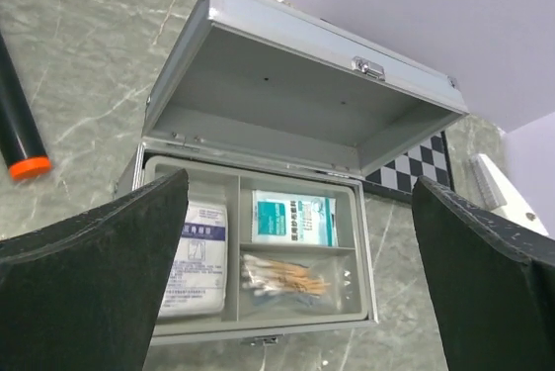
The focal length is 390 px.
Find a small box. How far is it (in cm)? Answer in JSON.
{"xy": [271, 99], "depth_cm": 36.6}
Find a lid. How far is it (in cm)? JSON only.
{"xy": [262, 81], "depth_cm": 33.8}
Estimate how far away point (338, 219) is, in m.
0.46
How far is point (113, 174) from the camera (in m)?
0.42
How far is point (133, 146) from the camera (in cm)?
44.6
